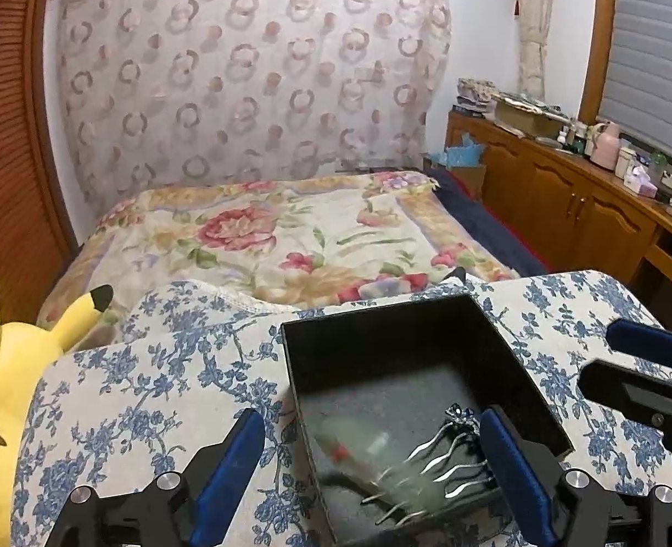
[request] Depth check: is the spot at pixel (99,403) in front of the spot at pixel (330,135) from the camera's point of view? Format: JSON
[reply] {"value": true}
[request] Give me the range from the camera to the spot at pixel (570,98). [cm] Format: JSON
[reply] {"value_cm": 143.0}
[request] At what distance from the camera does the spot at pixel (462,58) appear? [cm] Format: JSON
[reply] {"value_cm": 177.9}
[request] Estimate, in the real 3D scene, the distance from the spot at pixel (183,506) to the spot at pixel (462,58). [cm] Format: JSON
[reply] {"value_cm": 241.4}
